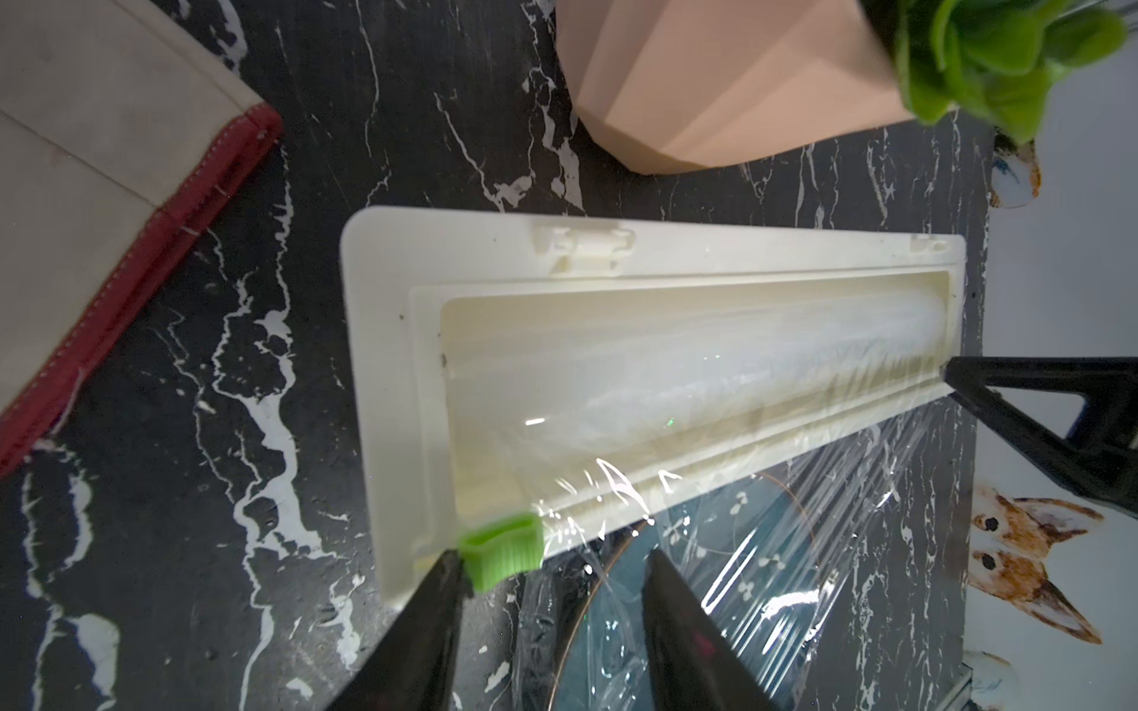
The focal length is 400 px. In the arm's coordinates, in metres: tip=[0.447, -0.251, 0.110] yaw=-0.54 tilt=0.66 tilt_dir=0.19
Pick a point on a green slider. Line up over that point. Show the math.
Green slider: pixel (504, 549)
Going straight down, the gripper lands at: (537, 551)
Error right in the picture ≈ -0.009 m
Error up in the picture ≈ 0.004 m
Picture right, in the arm's axes = (cos(yaw), sin(yaw)) = (cos(-0.54), sin(-0.54)) = (0.858, -0.514)
Picture up, in the arm's axes = (-sin(yaw), cos(yaw)) = (0.514, 0.858)
Move = error right * picture right + error up * picture up = -0.009 * (0.858, -0.514) + 0.004 * (0.514, 0.858) = (-0.006, 0.008) m
Goal = tip + move = (0.447, -0.251) + (-0.006, 0.008) = (0.441, -0.243) m
Distance to move = sqrt((-0.006)^2 + 0.008^2) = 0.010 m
Lined up already (within 0.02 m)? 0.010 < 0.02, so yes
